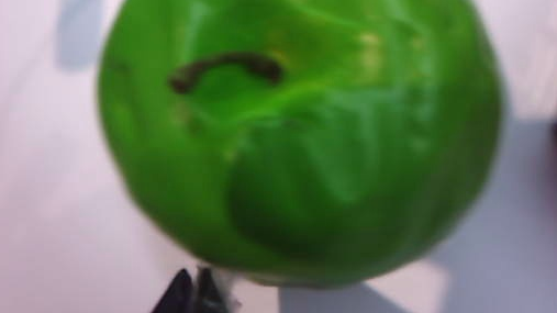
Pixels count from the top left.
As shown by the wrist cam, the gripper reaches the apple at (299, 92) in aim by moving up.
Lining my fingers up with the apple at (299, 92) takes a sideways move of two centimetres to the right.
